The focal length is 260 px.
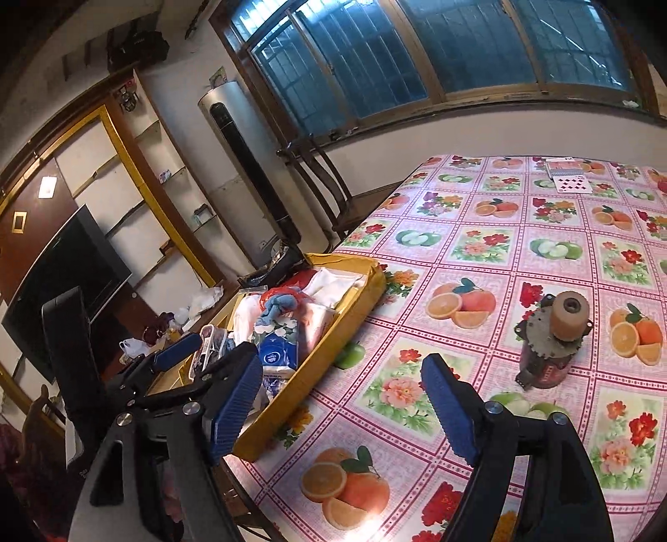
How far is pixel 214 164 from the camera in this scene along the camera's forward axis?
70.24 inches

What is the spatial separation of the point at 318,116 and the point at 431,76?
1.053 meters

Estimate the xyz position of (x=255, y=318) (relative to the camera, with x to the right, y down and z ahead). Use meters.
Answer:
(-0.126, 0.047, 0.366)

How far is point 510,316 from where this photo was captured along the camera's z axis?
0.245m

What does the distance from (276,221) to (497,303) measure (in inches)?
75.66

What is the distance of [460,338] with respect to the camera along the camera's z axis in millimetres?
260

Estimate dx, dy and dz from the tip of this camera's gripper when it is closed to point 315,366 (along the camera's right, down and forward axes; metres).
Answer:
(-0.029, 0.053, 0.151)

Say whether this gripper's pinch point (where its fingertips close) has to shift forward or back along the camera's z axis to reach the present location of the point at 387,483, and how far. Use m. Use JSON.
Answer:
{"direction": "forward", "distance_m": 0.044}

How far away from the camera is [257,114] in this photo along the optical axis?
1645 mm

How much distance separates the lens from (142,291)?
1584 millimetres

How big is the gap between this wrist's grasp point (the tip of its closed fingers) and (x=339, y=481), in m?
0.156

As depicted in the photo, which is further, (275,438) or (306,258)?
(306,258)

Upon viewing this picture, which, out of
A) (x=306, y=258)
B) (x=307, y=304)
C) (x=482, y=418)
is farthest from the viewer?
(x=306, y=258)

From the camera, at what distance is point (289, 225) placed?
2008mm

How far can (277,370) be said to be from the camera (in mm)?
261

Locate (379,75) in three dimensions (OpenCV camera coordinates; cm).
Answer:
(25.8, -140.9, 126.3)

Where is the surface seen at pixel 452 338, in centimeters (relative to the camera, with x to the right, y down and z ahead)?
(12.6, 5.7, 26.6)

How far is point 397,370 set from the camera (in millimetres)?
266

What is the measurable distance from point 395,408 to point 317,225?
208.6 cm

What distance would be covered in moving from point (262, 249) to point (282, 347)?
2130mm

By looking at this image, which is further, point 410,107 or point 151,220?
point 151,220

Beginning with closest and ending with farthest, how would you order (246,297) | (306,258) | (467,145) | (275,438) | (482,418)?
1. (482,418)
2. (275,438)
3. (246,297)
4. (306,258)
5. (467,145)

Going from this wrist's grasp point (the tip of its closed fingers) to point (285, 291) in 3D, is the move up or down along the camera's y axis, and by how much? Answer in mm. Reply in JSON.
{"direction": "up", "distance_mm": 32}

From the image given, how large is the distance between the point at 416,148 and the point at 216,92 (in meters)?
1.500

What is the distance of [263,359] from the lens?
0.265 m

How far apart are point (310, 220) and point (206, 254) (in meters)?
0.912

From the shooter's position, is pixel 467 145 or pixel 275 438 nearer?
pixel 275 438
